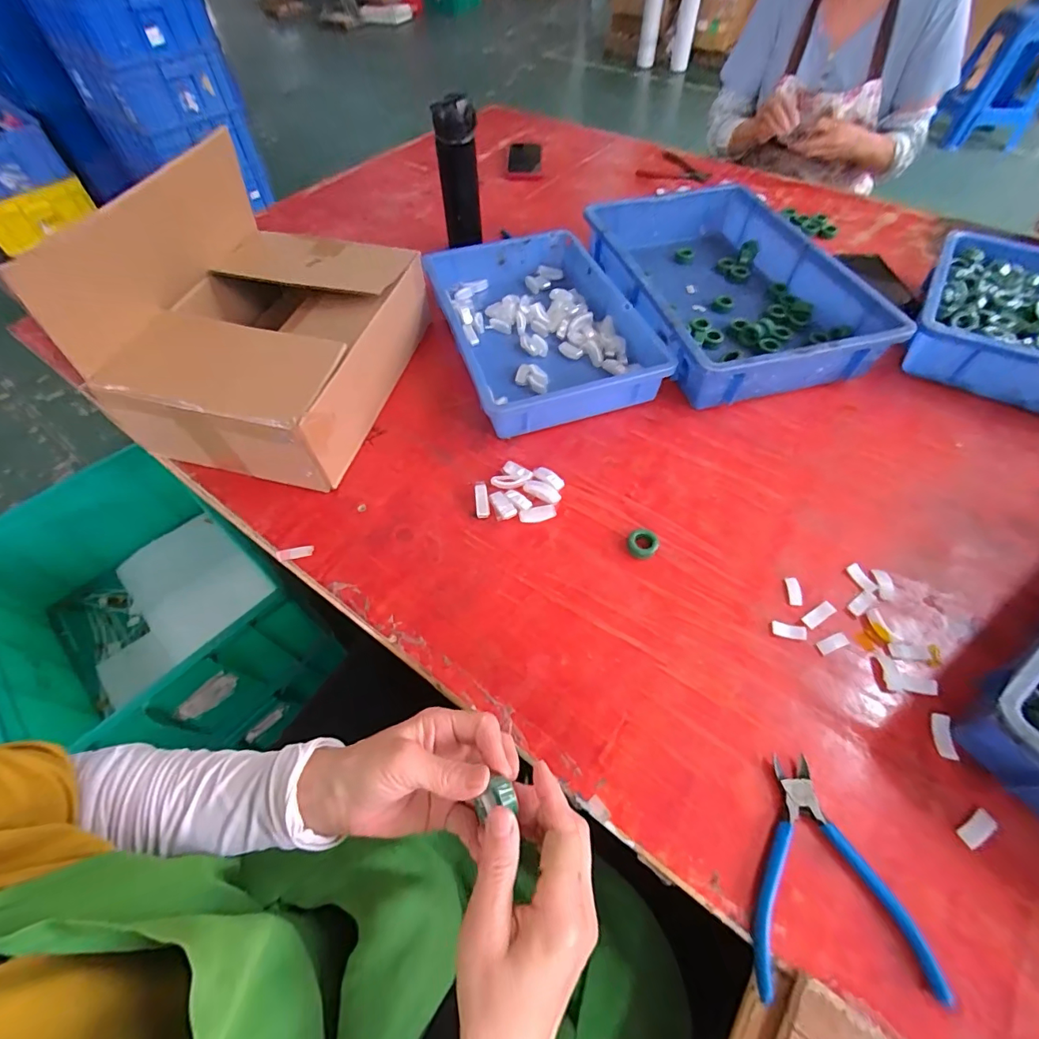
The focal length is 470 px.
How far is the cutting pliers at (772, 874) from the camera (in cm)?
34.4
